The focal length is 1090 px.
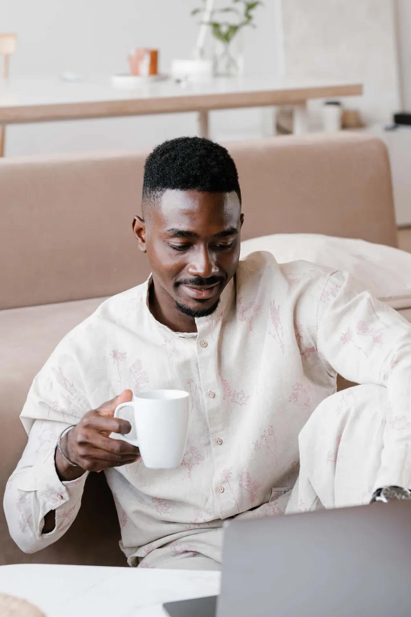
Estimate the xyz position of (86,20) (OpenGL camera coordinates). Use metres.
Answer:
(-0.53, 1.29, -4.86)

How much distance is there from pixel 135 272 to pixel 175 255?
40.3 inches

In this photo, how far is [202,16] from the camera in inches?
200

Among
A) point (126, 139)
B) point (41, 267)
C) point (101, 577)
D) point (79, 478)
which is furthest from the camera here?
point (126, 139)

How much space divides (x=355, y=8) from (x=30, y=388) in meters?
4.20

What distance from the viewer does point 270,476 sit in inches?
59.6

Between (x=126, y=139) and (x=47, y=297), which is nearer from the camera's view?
(x=47, y=297)

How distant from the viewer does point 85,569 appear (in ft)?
3.83

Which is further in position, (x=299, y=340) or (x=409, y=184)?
(x=409, y=184)

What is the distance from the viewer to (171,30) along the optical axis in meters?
5.06

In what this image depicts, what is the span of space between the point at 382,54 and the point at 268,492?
4.30 m

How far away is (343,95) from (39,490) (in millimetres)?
2335

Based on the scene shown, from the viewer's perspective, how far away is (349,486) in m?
1.34

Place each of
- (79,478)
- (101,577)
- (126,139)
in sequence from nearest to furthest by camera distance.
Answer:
(101,577) < (79,478) < (126,139)

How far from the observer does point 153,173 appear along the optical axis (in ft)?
4.74

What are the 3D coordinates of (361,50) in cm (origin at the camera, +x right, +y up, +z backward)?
(78, 129, -540)

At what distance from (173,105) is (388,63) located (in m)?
2.62

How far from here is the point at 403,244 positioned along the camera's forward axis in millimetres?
4908

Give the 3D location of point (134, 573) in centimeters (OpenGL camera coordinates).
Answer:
(-7, -28, -115)

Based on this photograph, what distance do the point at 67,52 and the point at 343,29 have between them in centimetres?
142

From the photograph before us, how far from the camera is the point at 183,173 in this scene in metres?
1.40

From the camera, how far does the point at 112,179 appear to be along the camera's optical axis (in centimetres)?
242

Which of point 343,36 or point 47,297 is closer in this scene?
point 47,297
